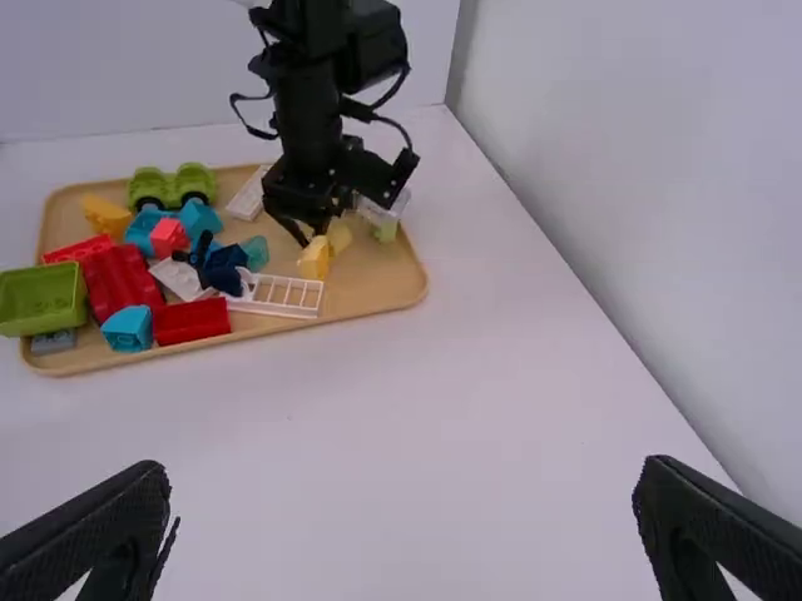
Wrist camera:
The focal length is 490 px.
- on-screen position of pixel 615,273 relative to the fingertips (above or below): above
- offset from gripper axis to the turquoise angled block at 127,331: left by 23.5 centimeters, down by 12.7 centimeters
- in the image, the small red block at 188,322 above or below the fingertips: above
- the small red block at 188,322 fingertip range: 39.3 centimeters
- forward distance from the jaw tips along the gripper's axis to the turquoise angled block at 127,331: 29.2 centimeters
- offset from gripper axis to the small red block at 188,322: left by 19.3 centimeters, down by 13.1 centimeters
